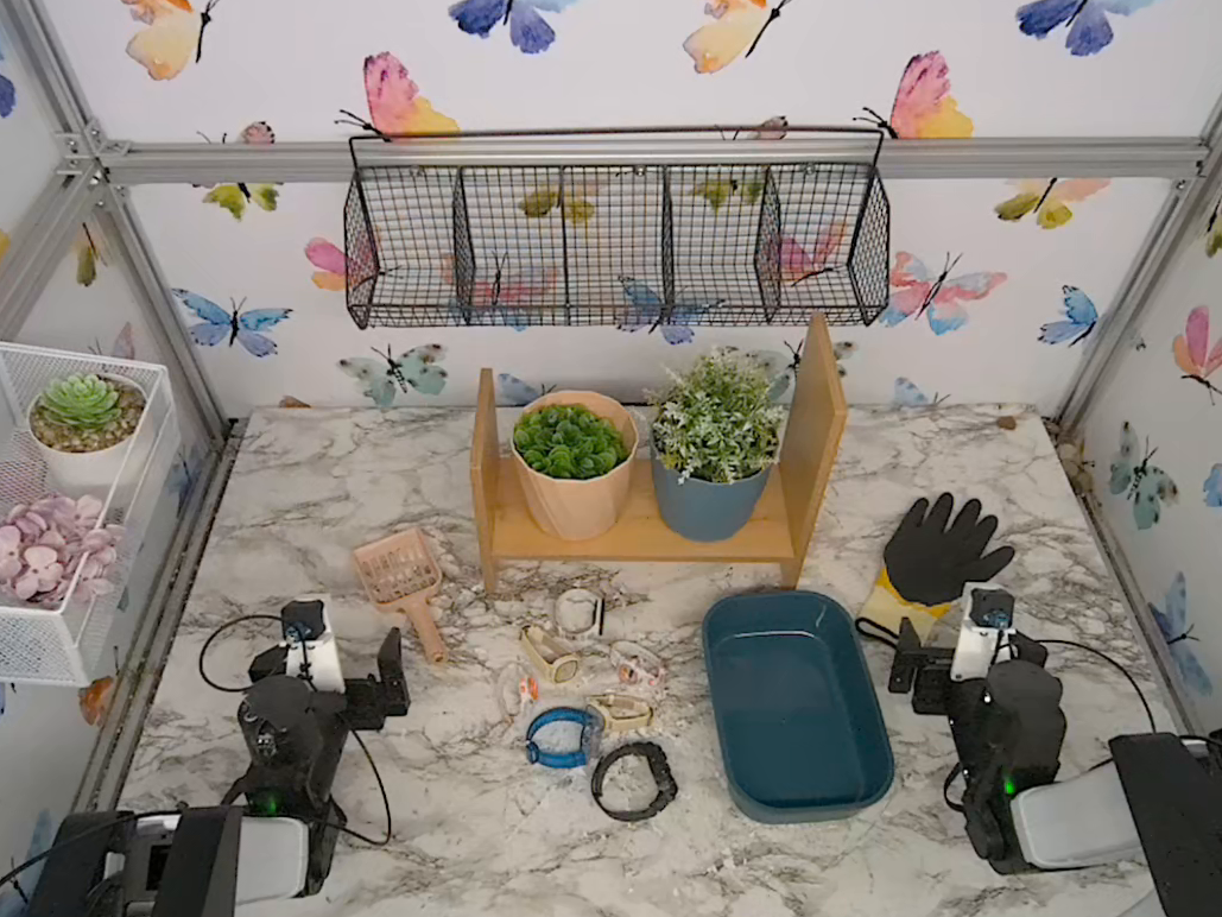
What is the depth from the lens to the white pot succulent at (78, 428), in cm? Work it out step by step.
Opposite edges: (25, 410), (130, 446)
True size ≈ 8.8 cm
Size in pixels = √((130 − 25)² + (446 − 410)²) = 111 px
Focal length ≈ 900 px
Depth = focal length × true size / size in pixels = 900 × 8.8 / 111 = 71.4 cm
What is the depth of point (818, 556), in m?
1.090
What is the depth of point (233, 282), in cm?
109.0
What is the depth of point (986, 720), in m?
0.743
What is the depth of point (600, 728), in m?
0.930
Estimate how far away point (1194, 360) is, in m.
1.012
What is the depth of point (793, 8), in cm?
86.4
